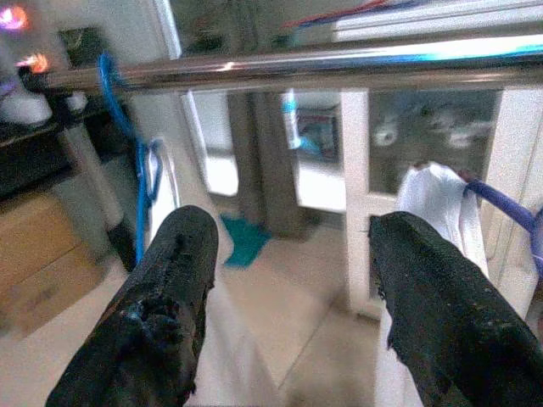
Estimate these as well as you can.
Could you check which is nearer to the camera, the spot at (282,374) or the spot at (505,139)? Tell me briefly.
The spot at (505,139).
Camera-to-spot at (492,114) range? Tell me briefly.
Looks like 672 millimeters.
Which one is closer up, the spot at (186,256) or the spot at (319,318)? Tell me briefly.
Should be the spot at (186,256).
